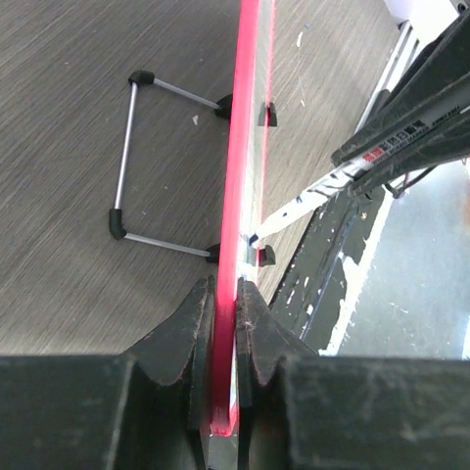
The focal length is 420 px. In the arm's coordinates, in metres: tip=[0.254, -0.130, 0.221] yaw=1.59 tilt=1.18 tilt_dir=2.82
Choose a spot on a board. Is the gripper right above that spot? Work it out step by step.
Board: pixel (238, 268)
Where the gripper would land: (42, 302)
Gap right in the picture ≈ -0.009 m, ignoring height (the point only appears right of the landing spot because of the viewpoint)
Gap up in the picture ≈ 0.005 m
Picture right, in the arm's axes = (cos(yaw), sin(yaw)) = (cos(1.59), sin(1.59)) = (-0.019, 1.000)
Picture up, in the arm's axes = (-sin(yaw), cos(yaw)) = (-1.000, -0.019)
Move = gap right * picture right + gap up * picture up = -0.009 * (-0.019, 1.000) + 0.005 * (-1.000, -0.019) = (-0.005, -0.009) m
Target = tip + move = (0.254, -0.130) + (-0.005, -0.009) = (0.249, -0.139) m
Length of the move = sqrt((-0.005)^2 + (-0.009)^2) = 0.010 m
Lined up (within 0.02 m)? 0.010 < 0.02, so yes
